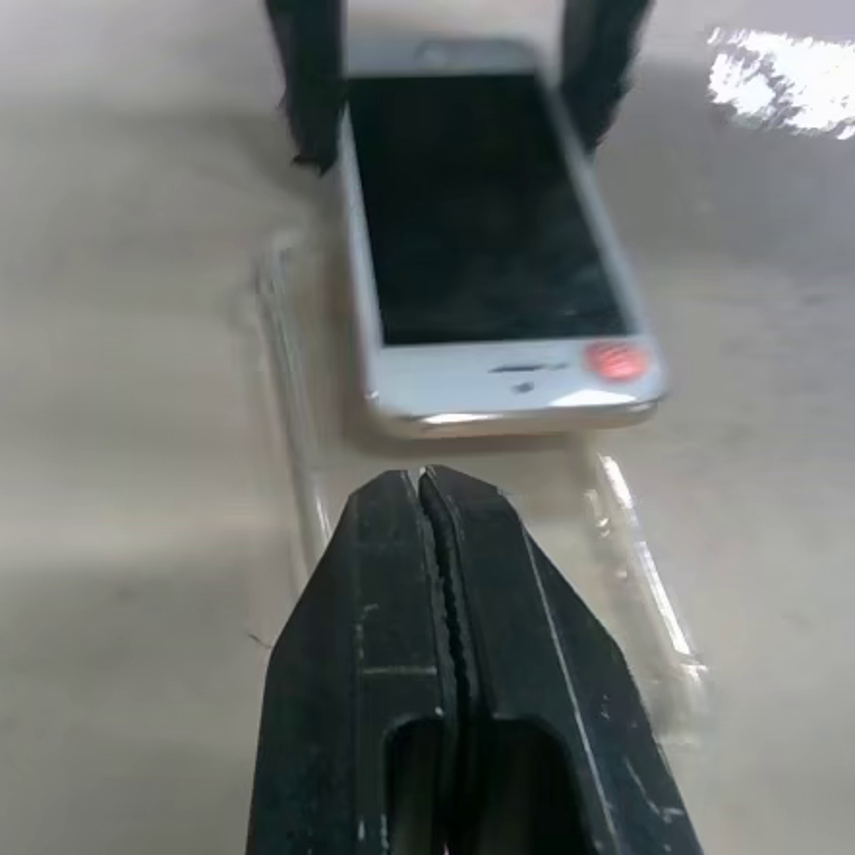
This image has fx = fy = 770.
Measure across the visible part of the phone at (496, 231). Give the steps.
True size ~ 5.5 cm
Endpoints: (349, 245), (607, 221)
Size in pixels = sqrt((607 - 349)**2 + (245 - 221)**2) = 259 px
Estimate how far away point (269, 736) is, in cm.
6.2
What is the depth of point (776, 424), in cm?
15.4
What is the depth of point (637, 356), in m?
0.138
